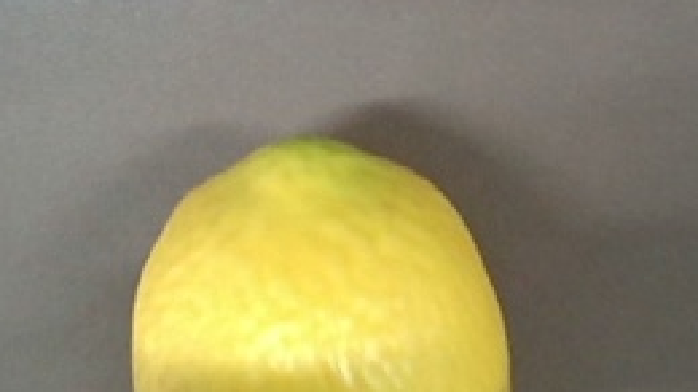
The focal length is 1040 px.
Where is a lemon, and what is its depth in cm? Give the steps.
Pixel: (320, 355)
Opposite edges: (135, 379), (508, 379)
Apparent span = 508 - 135 = 373 px
Real span ≈ 5.9 cm
Depth = focal length * real span / apparent span = 1040 * 5.9 / 373 = 16.5 cm
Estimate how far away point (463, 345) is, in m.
0.16
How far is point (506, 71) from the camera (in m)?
0.20
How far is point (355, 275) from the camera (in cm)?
15.3
